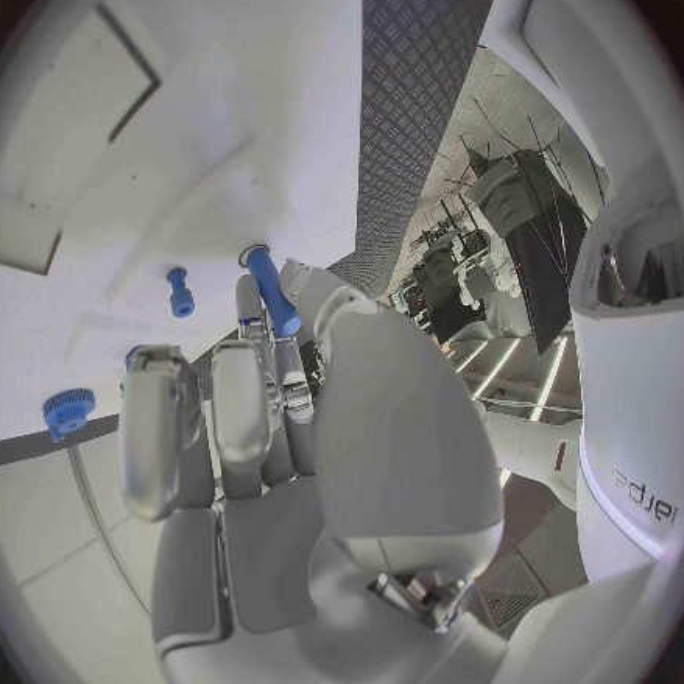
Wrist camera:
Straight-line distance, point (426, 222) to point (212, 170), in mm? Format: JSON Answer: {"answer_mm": 2458}
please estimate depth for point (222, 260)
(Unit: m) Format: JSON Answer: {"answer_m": 0.11}
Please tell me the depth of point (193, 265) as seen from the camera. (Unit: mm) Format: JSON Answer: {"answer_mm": 100}
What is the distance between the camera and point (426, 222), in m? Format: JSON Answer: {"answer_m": 2.08}
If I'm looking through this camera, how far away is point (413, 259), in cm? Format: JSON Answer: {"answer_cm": 252}
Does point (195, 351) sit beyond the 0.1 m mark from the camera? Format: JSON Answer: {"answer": true}
